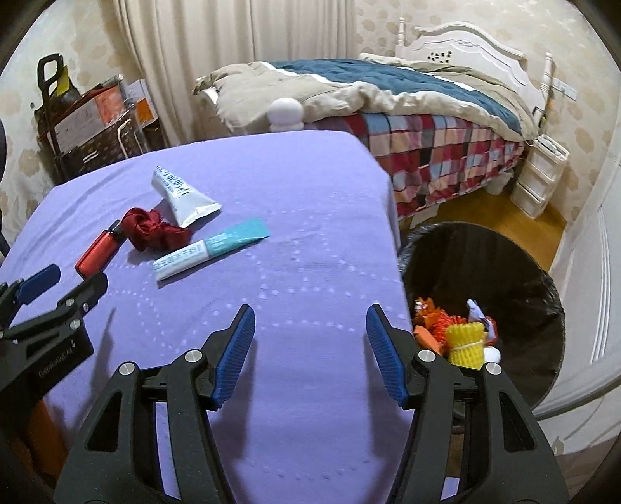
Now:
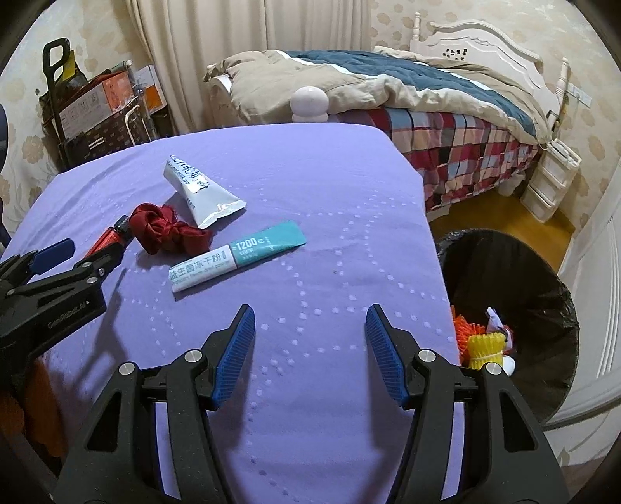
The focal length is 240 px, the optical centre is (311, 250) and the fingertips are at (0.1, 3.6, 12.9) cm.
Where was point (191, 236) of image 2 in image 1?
[173, 233]
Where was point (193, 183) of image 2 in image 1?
[175, 190]
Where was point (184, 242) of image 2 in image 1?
[167, 239]
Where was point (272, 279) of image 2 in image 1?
[238, 267]
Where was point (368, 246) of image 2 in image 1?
[323, 236]
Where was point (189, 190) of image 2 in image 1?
[173, 196]
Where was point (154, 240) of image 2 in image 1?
[142, 239]
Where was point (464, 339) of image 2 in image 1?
[443, 330]
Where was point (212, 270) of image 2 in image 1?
[189, 261]
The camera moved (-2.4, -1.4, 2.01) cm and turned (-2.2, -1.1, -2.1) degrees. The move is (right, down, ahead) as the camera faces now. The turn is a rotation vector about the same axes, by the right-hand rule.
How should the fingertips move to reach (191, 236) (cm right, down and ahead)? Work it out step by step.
In image 1: (173, 233)
Lens distortion: too large to triangulate
Estimated depth ≈ 14.5 cm
Right of the camera ≈ -7.9 cm
Down from the camera ≈ -0.9 cm
From the fingertips = (right, down, depth) - fingertips = (-7.9, -0.9, 14.5) - (0.1, 3.6, 12.9) = (-8.0, -4.5, 1.6) cm
Is that point where the fingertips would close? no
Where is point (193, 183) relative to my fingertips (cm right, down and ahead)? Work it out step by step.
In image 1: (175, 190)
Lens distortion: too large to triangulate
Estimated depth ≈ 17.4 cm
Right of the camera ≈ -9.7 cm
Down from the camera ≈ -5.5 cm
From the fingertips = (right, down, depth) - fingertips = (-9.7, -5.5, 17.4) - (0.1, 3.6, 12.9) = (-9.8, -9.1, 4.5) cm
Is that point where the fingertips would close? no
